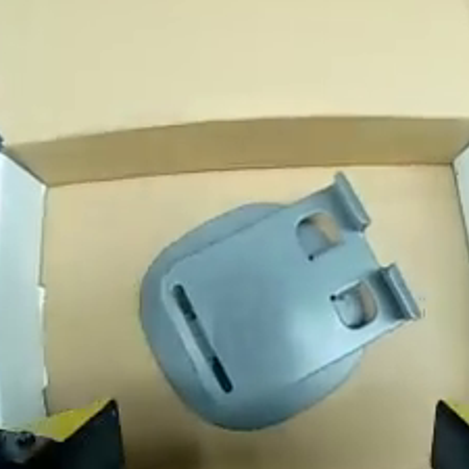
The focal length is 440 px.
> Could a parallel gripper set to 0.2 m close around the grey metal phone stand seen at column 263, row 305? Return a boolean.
true
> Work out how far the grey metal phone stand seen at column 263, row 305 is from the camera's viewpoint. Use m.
I'd estimate 0.176 m.
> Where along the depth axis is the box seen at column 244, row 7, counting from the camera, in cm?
About 15.6 cm.
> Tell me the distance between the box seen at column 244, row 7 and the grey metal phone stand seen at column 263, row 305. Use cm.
Looks like 12.2 cm.
